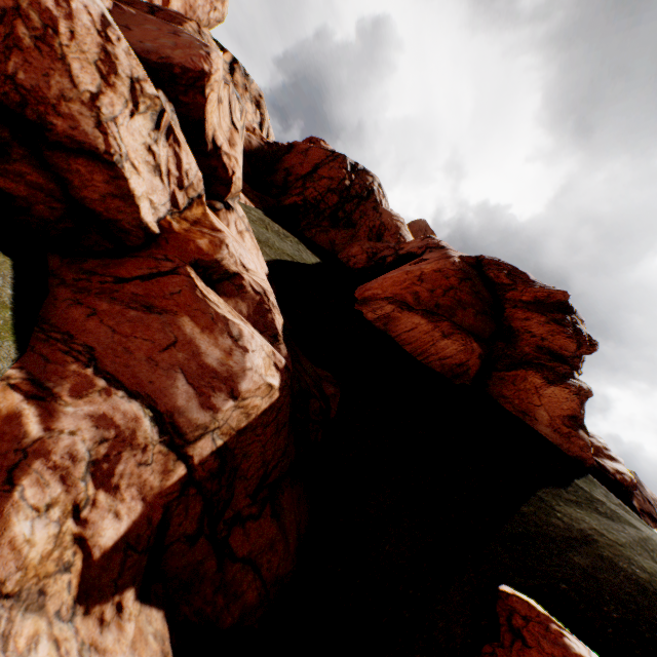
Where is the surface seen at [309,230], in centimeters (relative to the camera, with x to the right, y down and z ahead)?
(-176, -909, 3047)

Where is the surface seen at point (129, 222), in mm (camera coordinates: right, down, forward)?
(-5064, -2709, 8375)

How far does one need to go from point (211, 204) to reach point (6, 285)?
26.5ft

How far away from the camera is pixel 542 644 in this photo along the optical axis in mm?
7184

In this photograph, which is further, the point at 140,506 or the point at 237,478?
the point at 237,478

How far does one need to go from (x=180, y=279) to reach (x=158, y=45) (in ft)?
24.0

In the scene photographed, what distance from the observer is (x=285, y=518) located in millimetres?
8312

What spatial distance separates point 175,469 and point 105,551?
1508 millimetres

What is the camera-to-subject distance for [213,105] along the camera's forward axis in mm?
11102

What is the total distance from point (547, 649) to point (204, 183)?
16834 mm

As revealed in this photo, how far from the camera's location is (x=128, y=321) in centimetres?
731

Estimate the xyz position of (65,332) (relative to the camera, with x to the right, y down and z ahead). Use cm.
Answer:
(-538, 7, 671)

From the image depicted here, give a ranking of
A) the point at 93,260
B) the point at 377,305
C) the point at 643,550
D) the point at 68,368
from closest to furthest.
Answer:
1. the point at 68,368
2. the point at 93,260
3. the point at 643,550
4. the point at 377,305

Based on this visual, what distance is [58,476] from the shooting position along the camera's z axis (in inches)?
197

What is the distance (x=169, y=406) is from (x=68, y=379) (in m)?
1.79

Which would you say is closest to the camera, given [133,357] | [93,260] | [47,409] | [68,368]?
[47,409]

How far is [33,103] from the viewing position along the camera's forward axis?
6.73 metres

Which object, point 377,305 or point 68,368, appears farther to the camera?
point 377,305

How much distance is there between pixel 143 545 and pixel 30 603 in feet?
4.95

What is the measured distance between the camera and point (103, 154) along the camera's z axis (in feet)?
24.9

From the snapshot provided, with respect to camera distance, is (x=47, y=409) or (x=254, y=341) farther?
(x=254, y=341)

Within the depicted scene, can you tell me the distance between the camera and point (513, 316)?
706 inches

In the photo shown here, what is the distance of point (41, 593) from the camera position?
431 centimetres
